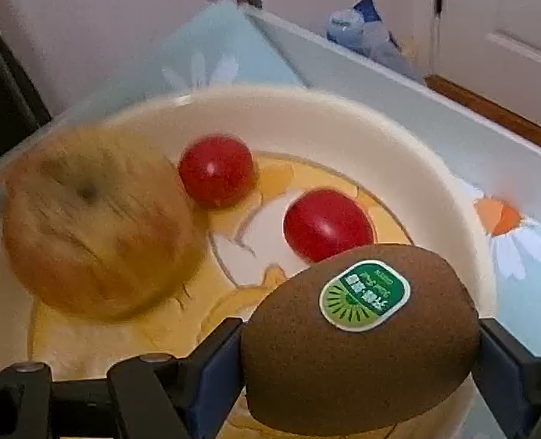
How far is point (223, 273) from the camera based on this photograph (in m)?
0.238

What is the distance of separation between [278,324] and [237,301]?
10.6 centimetres

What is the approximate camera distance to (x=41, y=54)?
72.3 centimetres

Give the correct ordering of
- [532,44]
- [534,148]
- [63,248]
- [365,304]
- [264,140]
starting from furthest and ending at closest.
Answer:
[532,44] → [264,140] → [534,148] → [63,248] → [365,304]

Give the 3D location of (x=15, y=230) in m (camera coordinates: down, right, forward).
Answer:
(0.004, -0.089, 0.190)

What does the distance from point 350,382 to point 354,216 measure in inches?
4.30

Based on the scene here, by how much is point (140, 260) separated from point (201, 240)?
56 millimetres

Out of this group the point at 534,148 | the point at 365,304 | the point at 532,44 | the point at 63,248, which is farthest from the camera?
the point at 532,44

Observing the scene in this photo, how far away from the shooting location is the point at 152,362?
0.340 ft

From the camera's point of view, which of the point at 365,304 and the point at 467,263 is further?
the point at 467,263

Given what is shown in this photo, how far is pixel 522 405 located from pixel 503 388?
0.012 metres

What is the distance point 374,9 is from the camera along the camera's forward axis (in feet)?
3.962

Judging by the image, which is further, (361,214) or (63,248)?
(361,214)

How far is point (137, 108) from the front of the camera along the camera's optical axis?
0.265 meters

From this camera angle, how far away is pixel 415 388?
0.117m

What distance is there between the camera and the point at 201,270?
9.45 inches

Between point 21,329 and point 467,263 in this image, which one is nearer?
point 467,263

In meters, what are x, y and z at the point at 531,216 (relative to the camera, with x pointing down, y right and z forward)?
(-0.001, 0.112, 0.234)

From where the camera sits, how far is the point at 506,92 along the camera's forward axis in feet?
4.243

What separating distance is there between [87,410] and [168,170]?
12.8cm

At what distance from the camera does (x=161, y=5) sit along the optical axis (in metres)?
0.826

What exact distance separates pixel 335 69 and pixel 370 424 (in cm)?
18.9

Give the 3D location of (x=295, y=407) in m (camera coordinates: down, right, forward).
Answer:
(0.040, 0.005, 0.121)
